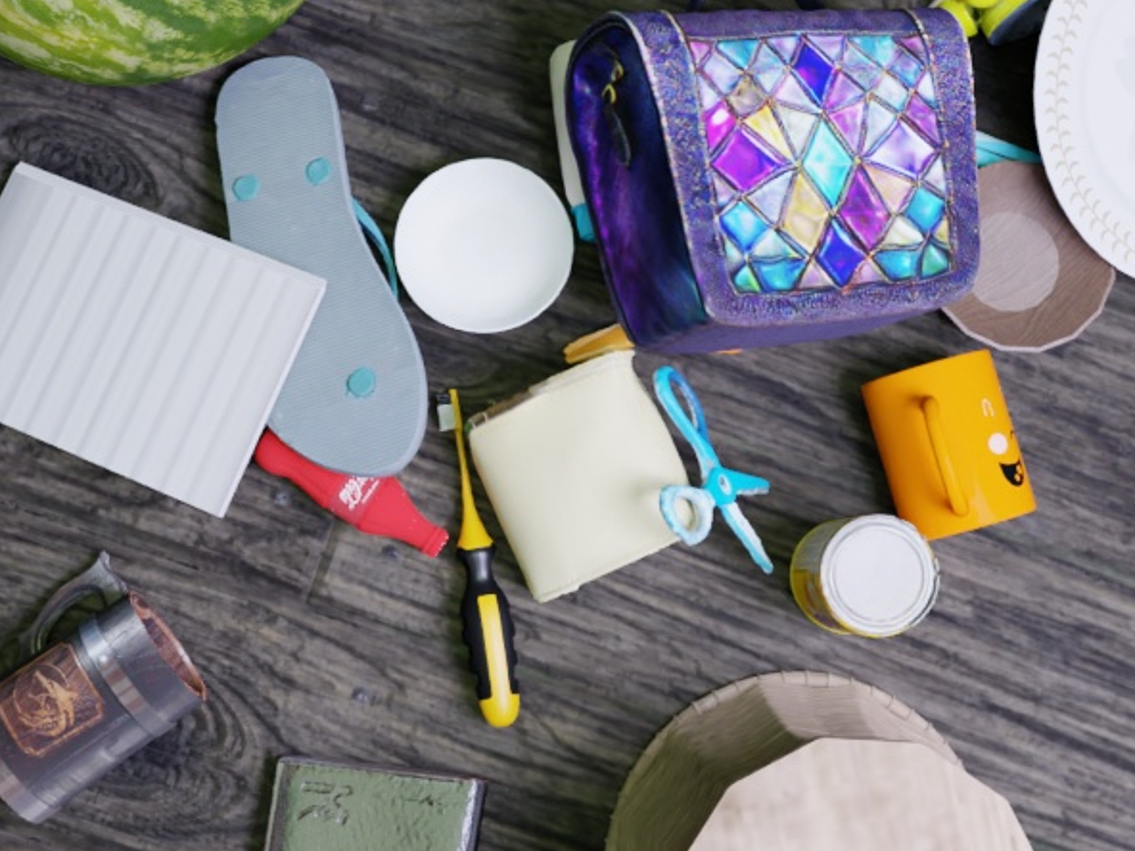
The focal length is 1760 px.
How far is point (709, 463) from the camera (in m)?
0.989
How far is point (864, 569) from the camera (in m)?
0.961
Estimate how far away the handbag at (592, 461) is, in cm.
100.6
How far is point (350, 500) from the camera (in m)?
0.994
